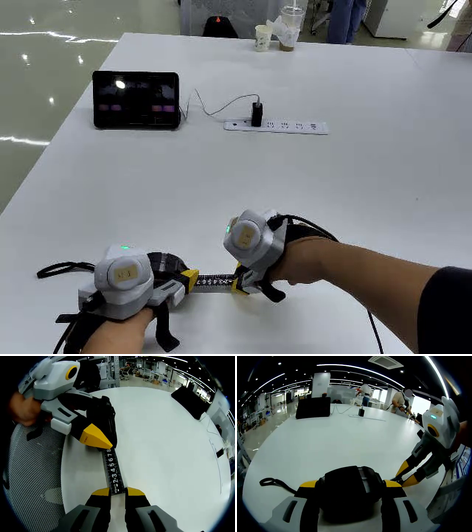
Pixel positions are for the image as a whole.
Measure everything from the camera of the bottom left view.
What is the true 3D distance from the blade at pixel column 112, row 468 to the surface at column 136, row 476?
5.1 centimeters
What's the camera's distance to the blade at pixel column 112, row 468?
12.1 centimeters
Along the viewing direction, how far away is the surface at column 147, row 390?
33.4 centimeters
